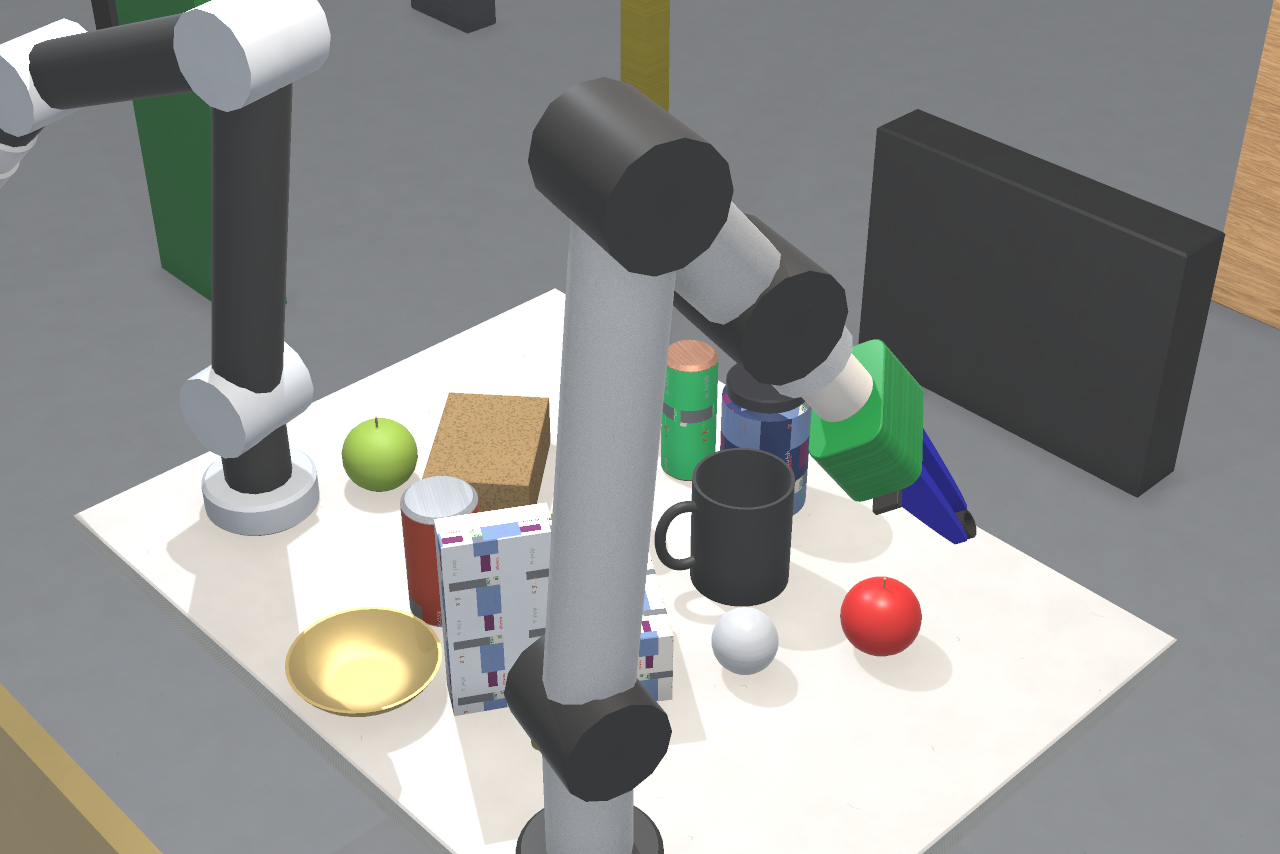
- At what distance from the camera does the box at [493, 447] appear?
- I'd estimate 1.69 m.
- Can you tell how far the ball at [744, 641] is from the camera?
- 1.48 m or so.
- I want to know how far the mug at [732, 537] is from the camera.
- About 1.55 m from the camera.
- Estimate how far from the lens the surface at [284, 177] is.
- Its depth is about 1.47 m.
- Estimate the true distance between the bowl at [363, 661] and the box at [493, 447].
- I get 0.26 m.
